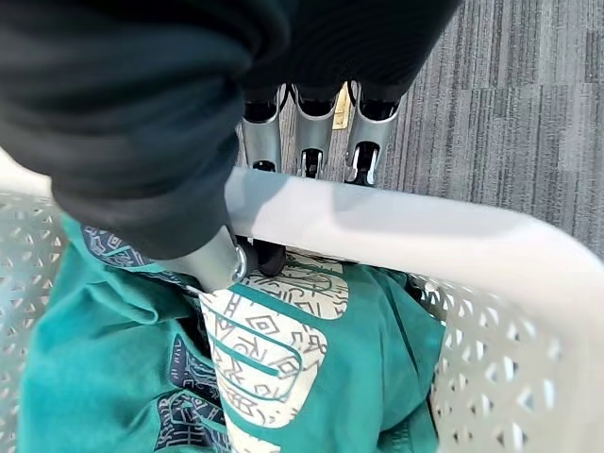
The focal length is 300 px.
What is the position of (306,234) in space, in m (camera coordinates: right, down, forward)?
(0.006, -0.002, 0.092)

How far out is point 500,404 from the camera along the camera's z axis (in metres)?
0.10

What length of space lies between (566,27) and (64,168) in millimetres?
793

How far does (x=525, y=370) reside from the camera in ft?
0.31

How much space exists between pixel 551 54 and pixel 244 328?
733 millimetres

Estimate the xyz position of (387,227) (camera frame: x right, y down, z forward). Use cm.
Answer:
(2.8, -0.3, 8.4)

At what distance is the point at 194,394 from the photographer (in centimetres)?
18.0

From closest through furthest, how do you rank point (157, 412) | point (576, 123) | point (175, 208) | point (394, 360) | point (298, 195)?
point (175, 208), point (298, 195), point (394, 360), point (157, 412), point (576, 123)

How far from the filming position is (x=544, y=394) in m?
0.08

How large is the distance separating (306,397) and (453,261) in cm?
6.7

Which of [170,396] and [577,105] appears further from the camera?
[577,105]

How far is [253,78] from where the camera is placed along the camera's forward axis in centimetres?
6.1

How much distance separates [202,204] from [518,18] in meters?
0.77

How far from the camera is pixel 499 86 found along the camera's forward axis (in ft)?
1.79

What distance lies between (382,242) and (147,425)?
182 mm

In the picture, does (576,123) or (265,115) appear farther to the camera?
(576,123)

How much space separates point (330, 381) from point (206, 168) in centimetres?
8.6

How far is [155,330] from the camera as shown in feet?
0.59

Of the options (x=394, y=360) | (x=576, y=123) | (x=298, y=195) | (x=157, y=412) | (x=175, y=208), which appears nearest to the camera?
(x=175, y=208)

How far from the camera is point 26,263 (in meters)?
0.19

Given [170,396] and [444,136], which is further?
[444,136]

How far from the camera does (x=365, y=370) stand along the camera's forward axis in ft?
0.37

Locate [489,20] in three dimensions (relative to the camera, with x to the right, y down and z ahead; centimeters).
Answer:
(38.5, -41.7, 55.9)
